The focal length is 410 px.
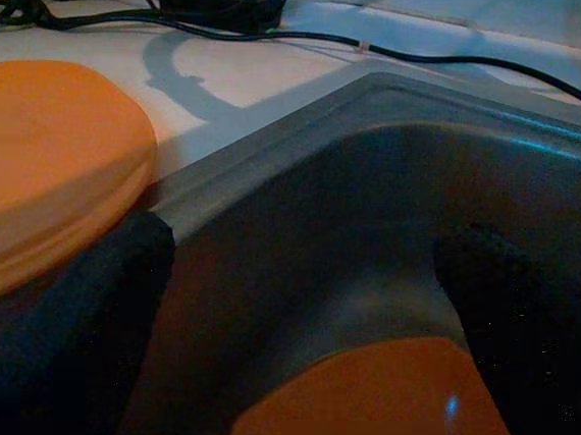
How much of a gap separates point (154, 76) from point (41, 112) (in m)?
0.109

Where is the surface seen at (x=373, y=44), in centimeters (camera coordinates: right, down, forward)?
(8.2, -17.1, 39.5)

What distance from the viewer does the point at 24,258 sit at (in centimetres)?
13.3

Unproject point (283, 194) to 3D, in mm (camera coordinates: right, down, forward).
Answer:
(-4, -14, 236)

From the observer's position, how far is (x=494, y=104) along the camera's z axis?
0.309 meters

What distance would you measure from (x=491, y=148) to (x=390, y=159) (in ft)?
0.235

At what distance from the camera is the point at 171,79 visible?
0.315m

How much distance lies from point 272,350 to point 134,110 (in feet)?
0.588

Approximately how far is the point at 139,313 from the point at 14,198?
132mm

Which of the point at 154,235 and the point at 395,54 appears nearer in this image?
the point at 154,235

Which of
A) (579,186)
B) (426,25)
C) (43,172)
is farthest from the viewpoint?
(426,25)

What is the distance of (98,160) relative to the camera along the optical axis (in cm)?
19.1

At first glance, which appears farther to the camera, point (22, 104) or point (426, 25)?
point (426, 25)

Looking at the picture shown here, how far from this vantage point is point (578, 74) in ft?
1.046

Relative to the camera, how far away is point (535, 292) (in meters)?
0.071

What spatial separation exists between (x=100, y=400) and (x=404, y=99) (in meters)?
0.302

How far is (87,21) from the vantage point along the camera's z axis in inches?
15.57

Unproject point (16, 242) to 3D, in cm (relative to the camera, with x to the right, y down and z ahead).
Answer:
(-9.9, 0.9, 14.4)

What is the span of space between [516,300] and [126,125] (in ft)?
0.656

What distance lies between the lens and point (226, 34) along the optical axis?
0.420m

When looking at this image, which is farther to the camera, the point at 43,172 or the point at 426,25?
the point at 426,25

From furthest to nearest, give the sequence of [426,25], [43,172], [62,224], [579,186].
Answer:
[426,25], [579,186], [43,172], [62,224]

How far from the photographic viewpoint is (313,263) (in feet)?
0.965
